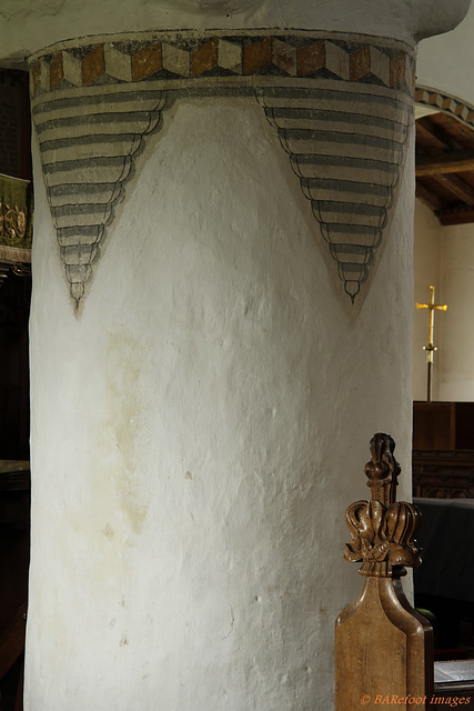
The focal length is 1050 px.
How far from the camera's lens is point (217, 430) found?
377 centimetres

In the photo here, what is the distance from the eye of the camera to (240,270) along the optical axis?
3797mm

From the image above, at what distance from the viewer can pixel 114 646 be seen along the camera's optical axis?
12.5 feet

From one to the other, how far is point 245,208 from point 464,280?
13.4 metres

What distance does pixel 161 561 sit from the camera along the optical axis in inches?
149

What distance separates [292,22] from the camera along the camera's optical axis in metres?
3.78

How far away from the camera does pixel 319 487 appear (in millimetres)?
3818

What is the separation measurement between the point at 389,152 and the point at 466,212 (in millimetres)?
13147

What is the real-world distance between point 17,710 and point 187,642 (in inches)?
40.9

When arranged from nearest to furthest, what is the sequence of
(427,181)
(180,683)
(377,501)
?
(377,501) → (180,683) → (427,181)

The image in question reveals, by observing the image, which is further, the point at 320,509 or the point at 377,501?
the point at 320,509

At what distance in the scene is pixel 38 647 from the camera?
4027 mm

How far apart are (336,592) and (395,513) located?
2.11 metres

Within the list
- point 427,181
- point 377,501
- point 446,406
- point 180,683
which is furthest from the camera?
point 427,181

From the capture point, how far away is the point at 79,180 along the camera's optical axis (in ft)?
13.0

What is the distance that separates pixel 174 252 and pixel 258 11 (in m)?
0.91

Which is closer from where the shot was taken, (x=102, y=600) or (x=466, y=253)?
(x=102, y=600)

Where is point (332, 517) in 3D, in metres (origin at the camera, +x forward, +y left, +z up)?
(3.83, -0.35, -0.59)

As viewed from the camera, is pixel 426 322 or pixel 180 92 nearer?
pixel 180 92

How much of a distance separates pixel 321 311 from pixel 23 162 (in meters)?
2.47

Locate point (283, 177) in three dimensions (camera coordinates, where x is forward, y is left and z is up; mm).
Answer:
(3836, -170, 649)

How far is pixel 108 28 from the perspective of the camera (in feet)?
12.6

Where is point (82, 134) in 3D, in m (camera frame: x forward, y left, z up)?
(3.94, 0.58, 0.82)
